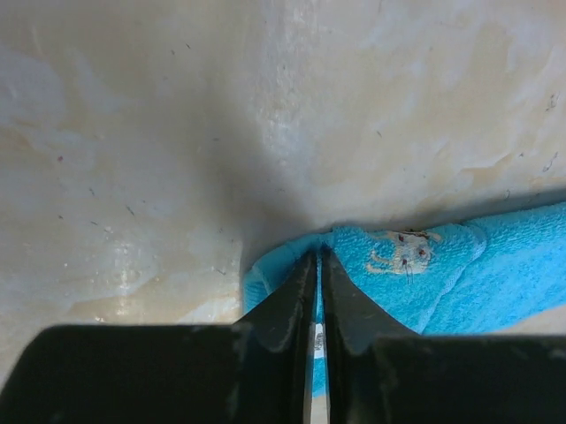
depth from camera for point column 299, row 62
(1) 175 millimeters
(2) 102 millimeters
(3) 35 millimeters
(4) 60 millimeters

(2) 102 millimeters

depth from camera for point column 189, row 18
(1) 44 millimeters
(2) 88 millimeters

(2) 88 millimeters

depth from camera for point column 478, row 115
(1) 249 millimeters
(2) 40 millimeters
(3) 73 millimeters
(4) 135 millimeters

(4) 135 millimeters

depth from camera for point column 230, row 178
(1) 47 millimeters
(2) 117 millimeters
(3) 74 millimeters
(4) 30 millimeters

(2) 117 millimeters

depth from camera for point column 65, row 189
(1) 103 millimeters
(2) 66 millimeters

(1) 103 millimeters

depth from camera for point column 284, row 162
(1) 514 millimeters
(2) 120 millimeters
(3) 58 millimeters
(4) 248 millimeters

(2) 120 millimeters

